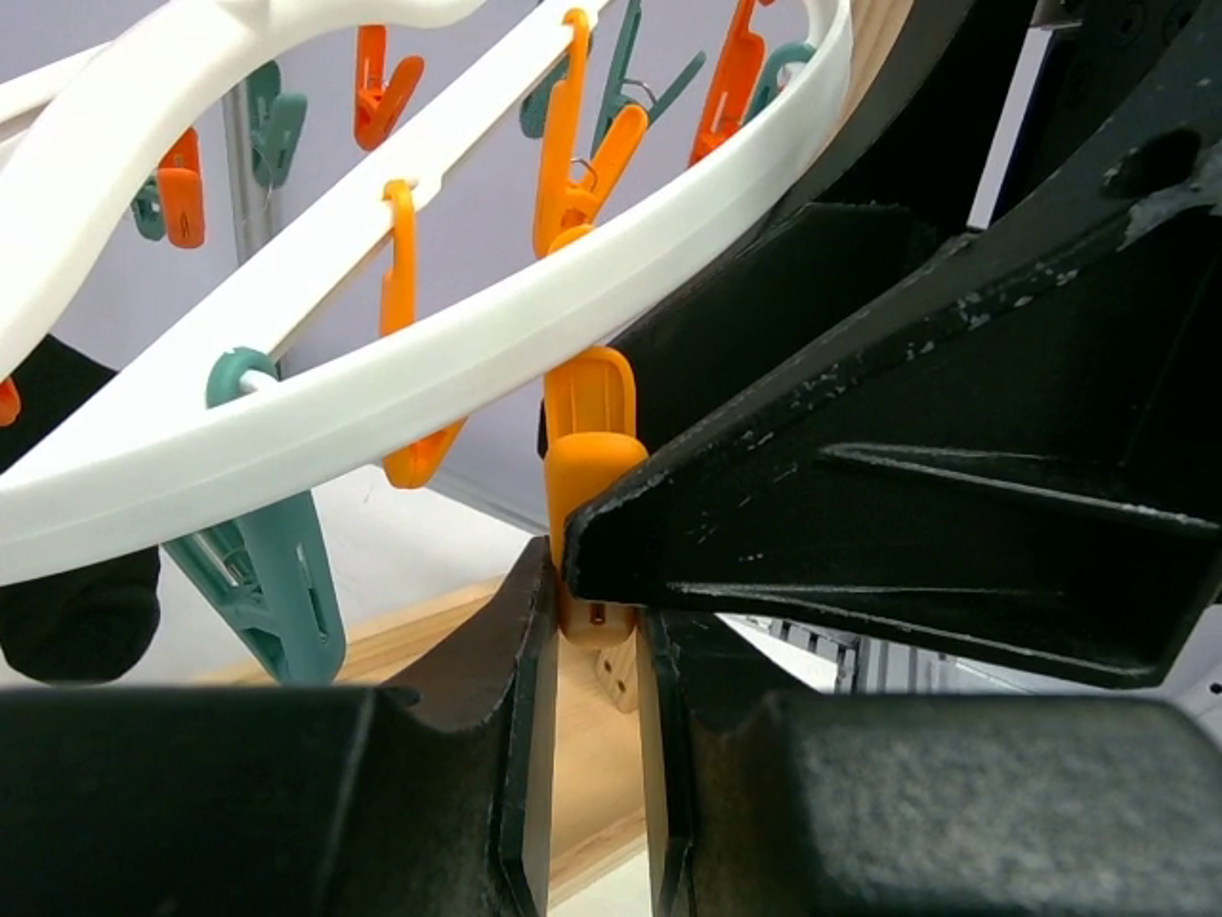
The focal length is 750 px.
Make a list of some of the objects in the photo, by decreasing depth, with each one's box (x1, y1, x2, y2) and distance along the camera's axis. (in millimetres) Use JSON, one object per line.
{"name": "teal plastic clothespin", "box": [164, 348, 346, 684], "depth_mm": 117}
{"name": "white plastic drying hanger", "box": [0, 0, 852, 585], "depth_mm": 97}

